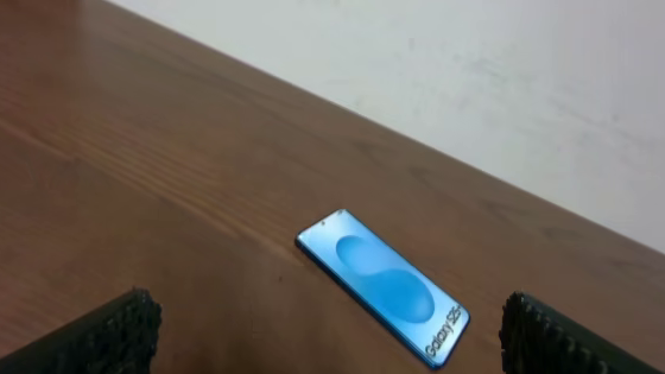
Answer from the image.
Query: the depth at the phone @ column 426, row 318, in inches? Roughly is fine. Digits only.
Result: 13
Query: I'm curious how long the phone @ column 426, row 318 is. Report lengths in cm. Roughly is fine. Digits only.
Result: 16
